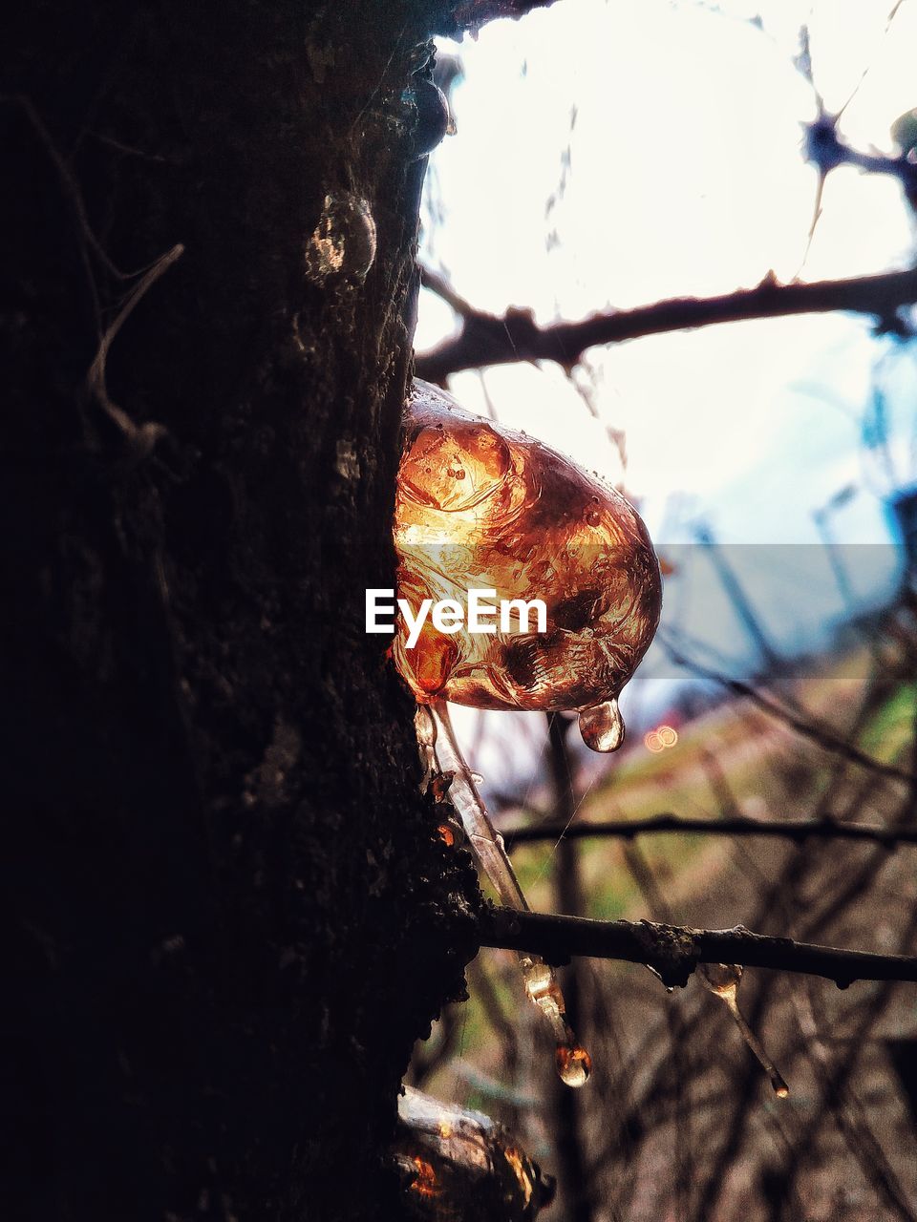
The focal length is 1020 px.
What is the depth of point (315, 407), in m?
0.070
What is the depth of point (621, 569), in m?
0.098
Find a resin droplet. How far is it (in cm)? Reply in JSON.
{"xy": [501, 880], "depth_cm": 10.5}
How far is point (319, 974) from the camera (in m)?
0.066
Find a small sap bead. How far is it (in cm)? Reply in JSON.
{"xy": [521, 557], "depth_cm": 9.7}
